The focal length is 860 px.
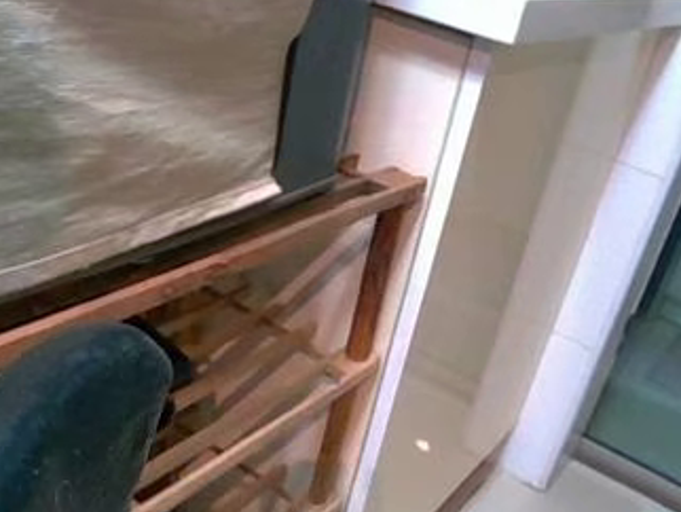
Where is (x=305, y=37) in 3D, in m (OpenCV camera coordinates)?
(-0.020, -0.129, 0.518)

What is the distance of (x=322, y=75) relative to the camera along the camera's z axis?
558mm

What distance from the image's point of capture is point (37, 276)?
413 millimetres

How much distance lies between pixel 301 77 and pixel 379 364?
350mm

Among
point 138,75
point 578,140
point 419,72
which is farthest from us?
point 578,140

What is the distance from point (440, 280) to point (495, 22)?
9.58 inches

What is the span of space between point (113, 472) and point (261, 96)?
0.438 metres

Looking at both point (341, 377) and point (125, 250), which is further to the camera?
point (341, 377)

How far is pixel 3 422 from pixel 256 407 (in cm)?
67.7

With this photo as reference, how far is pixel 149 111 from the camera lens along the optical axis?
43.2 centimetres

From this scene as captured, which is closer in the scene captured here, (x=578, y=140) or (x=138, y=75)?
(x=138, y=75)

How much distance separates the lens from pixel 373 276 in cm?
76.0

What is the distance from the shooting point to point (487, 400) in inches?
41.57

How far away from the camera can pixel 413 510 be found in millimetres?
994

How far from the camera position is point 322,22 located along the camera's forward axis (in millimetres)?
527

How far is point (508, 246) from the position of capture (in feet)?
2.927

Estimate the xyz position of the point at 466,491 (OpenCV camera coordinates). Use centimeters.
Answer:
(17.9, 33.7, 119.5)

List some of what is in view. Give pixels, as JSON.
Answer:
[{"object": "white bench", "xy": [540, 5]}]
